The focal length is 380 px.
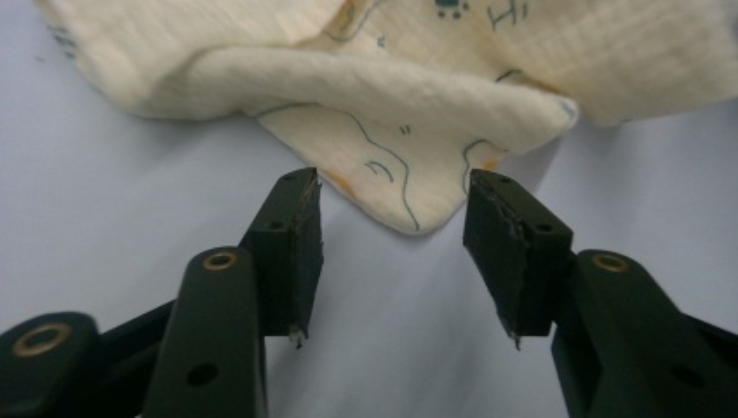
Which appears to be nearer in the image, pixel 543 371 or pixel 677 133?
pixel 543 371

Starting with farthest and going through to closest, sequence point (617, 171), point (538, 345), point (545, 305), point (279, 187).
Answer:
point (617, 171)
point (538, 345)
point (279, 187)
point (545, 305)

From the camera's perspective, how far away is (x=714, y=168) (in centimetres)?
14.8

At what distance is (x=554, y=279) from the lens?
0.073 m

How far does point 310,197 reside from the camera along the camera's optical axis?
0.091 meters

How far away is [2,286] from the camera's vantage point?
109 mm

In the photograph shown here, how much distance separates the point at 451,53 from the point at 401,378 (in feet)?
0.414

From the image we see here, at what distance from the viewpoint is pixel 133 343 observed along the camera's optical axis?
0.062 metres

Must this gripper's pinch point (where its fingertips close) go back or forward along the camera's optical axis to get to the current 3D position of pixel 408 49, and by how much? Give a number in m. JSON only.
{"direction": "forward", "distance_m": 0.049}

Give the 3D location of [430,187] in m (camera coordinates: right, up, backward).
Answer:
(0.019, 0.007, -0.116)

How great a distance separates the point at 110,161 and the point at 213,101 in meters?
0.039

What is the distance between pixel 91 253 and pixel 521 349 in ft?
0.445

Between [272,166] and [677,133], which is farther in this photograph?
[677,133]

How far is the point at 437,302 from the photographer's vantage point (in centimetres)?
11.9

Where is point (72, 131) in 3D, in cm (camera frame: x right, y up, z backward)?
(-10.3, 2.7, -13.0)

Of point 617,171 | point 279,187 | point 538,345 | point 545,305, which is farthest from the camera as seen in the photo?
point 617,171

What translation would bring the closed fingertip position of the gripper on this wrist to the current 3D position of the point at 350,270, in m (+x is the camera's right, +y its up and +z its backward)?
(-0.011, -0.024, -0.013)

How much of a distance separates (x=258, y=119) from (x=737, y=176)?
7.29 inches

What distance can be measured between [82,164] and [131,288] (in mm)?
48

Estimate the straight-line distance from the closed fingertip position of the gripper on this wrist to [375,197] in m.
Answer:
0.008

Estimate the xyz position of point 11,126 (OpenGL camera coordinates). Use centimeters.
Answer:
(-12.2, 2.8, -12.8)

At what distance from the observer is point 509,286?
78 mm

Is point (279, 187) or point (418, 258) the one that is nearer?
point (279, 187)

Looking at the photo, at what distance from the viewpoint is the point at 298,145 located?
0.124 m

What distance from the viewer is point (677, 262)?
0.130 meters

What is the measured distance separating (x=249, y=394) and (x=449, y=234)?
8.7 cm

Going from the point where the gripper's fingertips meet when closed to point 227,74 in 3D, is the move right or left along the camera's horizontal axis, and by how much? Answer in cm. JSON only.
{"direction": "left", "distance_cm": 4.9}
